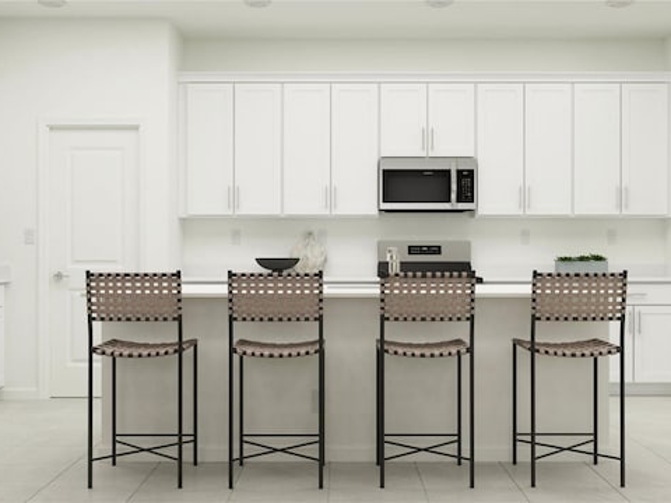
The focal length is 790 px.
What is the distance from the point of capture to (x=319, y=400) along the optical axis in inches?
150

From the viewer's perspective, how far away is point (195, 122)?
630 cm

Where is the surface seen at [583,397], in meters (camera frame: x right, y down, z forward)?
(1.31, 0.77, 4.16)

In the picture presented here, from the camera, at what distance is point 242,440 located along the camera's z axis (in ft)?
12.7

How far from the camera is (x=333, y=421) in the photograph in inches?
164

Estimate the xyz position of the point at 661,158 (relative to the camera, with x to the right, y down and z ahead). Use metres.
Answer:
(2.59, -0.74, 6.27)

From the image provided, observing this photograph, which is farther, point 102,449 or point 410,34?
point 410,34

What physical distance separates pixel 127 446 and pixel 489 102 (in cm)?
386

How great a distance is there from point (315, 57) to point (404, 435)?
3651 mm

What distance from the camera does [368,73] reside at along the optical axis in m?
6.27

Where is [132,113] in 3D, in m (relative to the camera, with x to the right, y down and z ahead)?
(-1.53, -1.03, 5.97)

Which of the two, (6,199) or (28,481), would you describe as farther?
(6,199)

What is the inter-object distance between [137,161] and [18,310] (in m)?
1.44

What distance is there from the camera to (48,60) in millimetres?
5980

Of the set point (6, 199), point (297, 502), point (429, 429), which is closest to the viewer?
point (297, 502)

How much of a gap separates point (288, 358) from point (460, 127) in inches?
116

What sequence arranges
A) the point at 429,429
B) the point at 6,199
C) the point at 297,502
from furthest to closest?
1. the point at 6,199
2. the point at 429,429
3. the point at 297,502

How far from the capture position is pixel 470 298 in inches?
145

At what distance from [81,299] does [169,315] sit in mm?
2503

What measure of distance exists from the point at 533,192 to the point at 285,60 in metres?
2.29

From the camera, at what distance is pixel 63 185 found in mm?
5991

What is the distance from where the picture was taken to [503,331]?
13.6 feet

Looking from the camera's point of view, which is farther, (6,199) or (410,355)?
(6,199)
